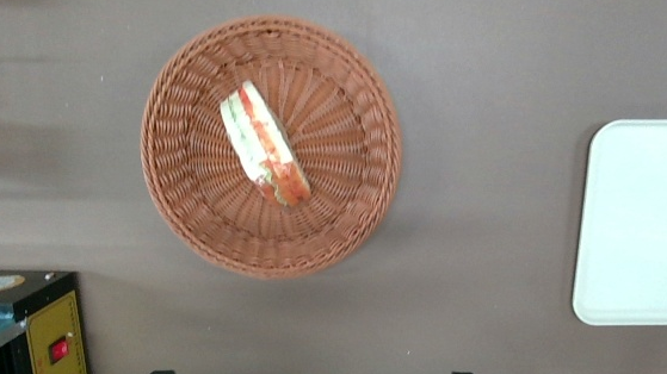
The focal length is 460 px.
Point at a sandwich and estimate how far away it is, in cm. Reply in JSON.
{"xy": [264, 144], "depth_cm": 46.6}
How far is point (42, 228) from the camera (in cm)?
60.5
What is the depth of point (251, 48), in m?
0.520
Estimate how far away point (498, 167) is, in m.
0.577
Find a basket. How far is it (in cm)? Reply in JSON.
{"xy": [350, 195], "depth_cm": 57.4}
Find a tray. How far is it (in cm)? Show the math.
Position in the image: (660, 222)
Opposite edges: (650, 120), (650, 324)
Size in pixels = 324 - 120 = 204 px
Actual size: about 27.0 cm
Distance = focal length * actual size / size in pixels = 460 * 27.0 / 204 = 60.9 cm
